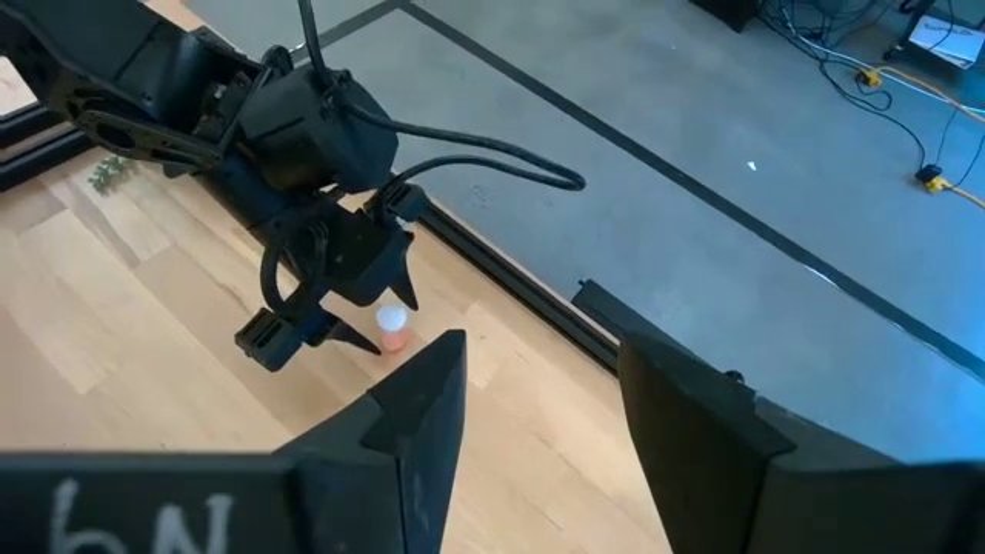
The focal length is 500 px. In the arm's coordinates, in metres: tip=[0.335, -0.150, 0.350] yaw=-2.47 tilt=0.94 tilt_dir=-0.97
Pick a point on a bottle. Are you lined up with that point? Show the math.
Bottle: at (393, 325)
Where the gripper would land if lowered straight down: (457, 534)
Error right in the picture ≈ -0.067 m
Error up in the picture ≈ 0.158 m
Picture right, in the arm's axes = (cos(yaw), sin(yaw)) = (cos(-2.47), sin(-2.47)) = (-0.783, -0.622)
Picture up, in the arm's axes = (-sin(yaw), cos(yaw)) = (0.622, -0.783)
Move = error right · picture right + error up · picture up = -0.067 · (-0.783, -0.622) + 0.158 · (0.622, -0.783) = (0.151, -0.082) m
Target = tip + move = (0.335, -0.150) + (0.151, -0.082) = (0.486, -0.232) m
Length of the move = √(0.151² + (-0.082)²) = 0.172 m
Lined up (within 0.02 m)? 0.172 ≥ 0.02, so no
